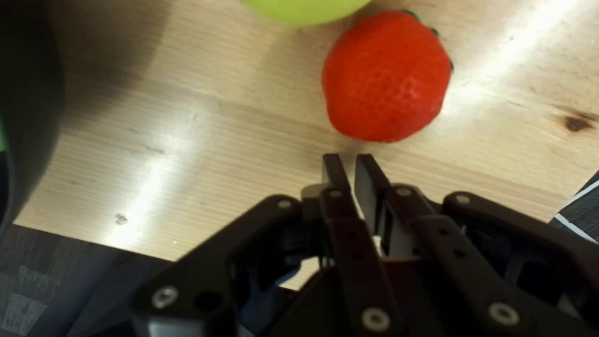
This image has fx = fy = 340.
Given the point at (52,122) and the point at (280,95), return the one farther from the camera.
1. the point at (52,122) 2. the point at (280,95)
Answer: 2
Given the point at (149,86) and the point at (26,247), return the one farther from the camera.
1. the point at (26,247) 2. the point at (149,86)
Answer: 1
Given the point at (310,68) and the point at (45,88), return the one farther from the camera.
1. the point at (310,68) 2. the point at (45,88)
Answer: 1
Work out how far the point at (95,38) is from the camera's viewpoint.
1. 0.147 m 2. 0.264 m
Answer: 1
